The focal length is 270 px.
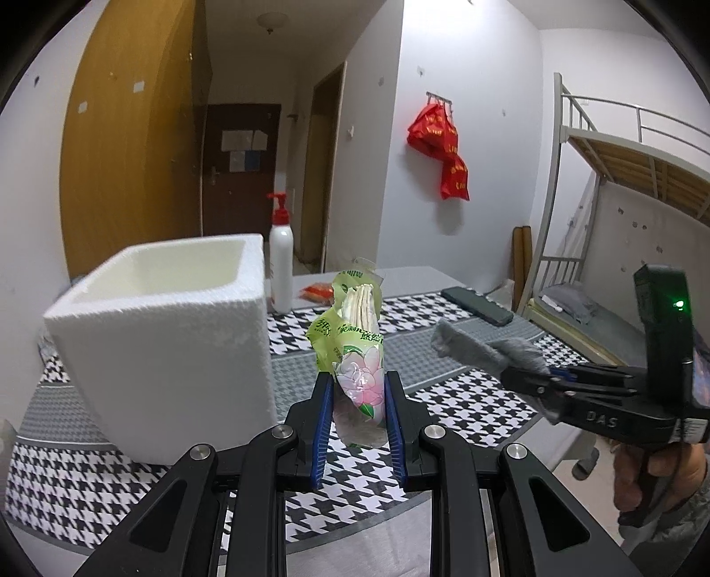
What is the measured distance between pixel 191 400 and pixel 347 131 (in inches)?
81.70

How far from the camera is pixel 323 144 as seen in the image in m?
2.436

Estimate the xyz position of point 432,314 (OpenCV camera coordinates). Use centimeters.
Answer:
(14.5, 1.1, 51.0)

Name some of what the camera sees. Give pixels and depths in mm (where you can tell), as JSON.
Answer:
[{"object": "sock", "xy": [479, 351], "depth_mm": 201}, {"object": "green tissue pack", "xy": [355, 346], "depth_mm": 118}, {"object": "bunk bed", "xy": [633, 165]}, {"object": "white foam box", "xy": [169, 337], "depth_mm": 133}]

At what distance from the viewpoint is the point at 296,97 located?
280.8 centimetres

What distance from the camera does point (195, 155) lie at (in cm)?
240.1

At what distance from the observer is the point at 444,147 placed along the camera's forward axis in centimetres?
129.1

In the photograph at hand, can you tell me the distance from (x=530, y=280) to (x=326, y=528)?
1.577 metres

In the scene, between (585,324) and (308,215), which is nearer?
(585,324)

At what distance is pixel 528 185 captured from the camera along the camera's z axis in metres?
1.889

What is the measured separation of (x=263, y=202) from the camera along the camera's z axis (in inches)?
138.75

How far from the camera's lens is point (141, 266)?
23.1 cm

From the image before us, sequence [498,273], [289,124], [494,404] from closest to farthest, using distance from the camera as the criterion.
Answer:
[494,404]
[498,273]
[289,124]

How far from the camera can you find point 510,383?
0.600ft

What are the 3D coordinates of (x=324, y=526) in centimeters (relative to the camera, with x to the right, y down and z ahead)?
(-2.6, 17.1, 16.4)

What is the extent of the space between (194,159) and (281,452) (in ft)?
11.063

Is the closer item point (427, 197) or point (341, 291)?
point (341, 291)

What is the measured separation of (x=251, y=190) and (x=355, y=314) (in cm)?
392.9
